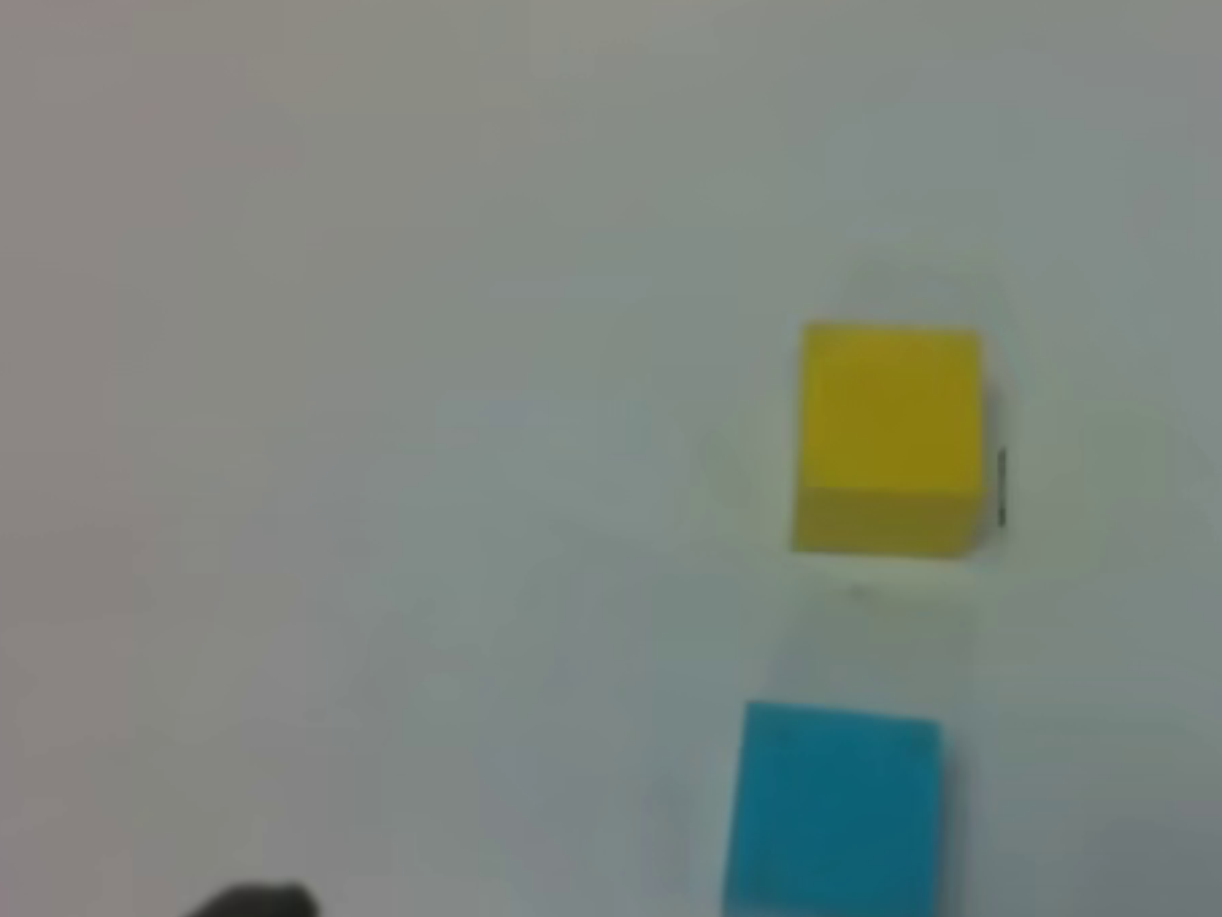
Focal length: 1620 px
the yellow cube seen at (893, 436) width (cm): 4.0
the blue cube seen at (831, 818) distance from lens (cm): 30.5
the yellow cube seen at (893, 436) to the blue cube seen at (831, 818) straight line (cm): 8.0
